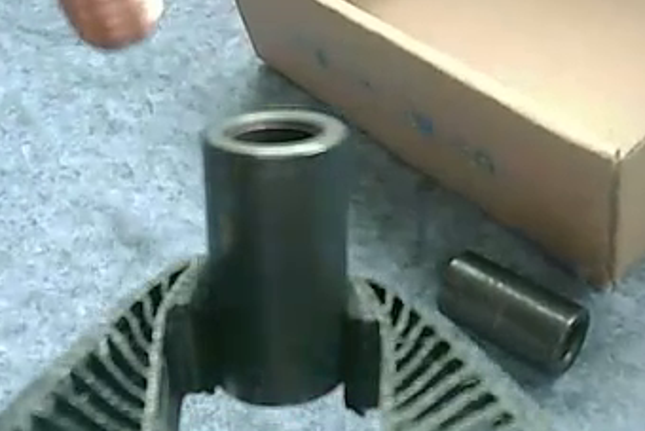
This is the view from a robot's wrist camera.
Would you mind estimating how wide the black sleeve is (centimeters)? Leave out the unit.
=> 1.8
